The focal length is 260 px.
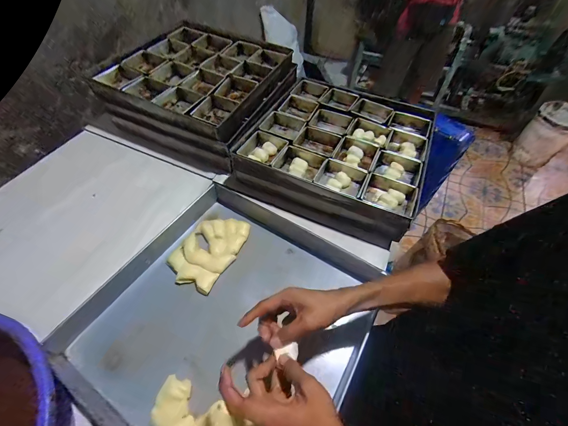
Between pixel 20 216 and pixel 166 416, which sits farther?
pixel 20 216

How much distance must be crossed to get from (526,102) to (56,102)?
2.859m

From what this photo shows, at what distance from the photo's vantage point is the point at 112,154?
30.00 inches

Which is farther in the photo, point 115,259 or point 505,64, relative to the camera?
point 505,64

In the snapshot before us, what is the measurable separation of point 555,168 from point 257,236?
2495mm

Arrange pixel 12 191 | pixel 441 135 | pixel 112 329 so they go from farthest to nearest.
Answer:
pixel 441 135 > pixel 12 191 > pixel 112 329

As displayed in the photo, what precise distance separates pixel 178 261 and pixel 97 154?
458 mm

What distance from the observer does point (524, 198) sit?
72.98 inches

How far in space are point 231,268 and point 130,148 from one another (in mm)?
505

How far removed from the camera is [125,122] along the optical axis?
2.596ft

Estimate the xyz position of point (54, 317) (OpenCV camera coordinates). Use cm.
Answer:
(-60.1, 27.4, 67.5)

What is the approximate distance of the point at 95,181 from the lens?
0.774 m

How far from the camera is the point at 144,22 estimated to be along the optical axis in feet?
4.075

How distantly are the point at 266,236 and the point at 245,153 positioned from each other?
0.769 feet

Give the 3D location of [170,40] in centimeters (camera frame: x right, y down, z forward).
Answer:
(-39.2, -59.5, 88.8)

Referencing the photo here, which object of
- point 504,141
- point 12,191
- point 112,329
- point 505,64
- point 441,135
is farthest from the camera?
point 504,141

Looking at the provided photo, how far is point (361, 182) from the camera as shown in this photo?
24.58 inches

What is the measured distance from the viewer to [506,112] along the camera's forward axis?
1.975 metres

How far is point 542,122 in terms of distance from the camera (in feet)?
5.679

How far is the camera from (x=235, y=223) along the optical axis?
24.28 inches

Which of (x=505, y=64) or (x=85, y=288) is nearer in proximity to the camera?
(x=85, y=288)

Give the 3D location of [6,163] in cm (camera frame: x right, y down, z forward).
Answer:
(-105.7, -18.8, 98.1)

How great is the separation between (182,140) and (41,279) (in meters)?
0.527
